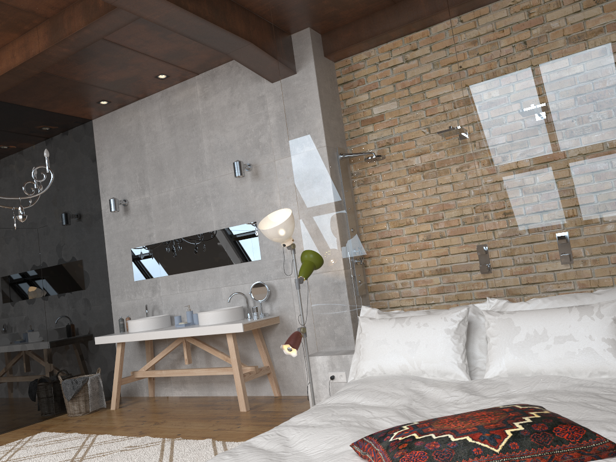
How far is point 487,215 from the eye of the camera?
11.4 feet

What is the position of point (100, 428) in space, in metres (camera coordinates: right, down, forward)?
(-1.86, 1.77, 4.78)

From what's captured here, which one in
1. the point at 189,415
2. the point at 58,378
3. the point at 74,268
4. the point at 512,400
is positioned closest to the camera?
the point at 512,400

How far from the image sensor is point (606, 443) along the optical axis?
63.2 inches

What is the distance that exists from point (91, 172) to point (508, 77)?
4.94 meters

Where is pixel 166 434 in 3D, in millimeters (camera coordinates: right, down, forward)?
(-1122, 1615, 4243)

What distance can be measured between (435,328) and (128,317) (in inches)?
155

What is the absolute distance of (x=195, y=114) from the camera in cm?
568

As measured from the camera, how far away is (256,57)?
467 centimetres

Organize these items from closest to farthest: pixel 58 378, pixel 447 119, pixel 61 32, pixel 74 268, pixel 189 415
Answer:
pixel 447 119
pixel 61 32
pixel 189 415
pixel 58 378
pixel 74 268

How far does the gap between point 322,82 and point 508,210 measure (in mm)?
1714

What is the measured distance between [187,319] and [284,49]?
2.84 meters

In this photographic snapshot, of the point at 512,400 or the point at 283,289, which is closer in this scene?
the point at 512,400

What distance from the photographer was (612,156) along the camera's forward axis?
3108 mm

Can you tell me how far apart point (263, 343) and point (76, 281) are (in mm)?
2424

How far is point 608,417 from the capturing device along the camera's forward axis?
1971mm

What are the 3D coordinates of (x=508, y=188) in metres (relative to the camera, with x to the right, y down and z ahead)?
(1.28, -0.27, 3.41)

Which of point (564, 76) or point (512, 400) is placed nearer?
point (512, 400)

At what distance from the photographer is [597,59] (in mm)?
3152

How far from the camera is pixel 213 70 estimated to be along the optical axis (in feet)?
18.2

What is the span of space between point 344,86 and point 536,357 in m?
2.35

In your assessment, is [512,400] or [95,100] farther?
[95,100]

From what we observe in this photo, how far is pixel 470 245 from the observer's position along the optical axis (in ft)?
11.6
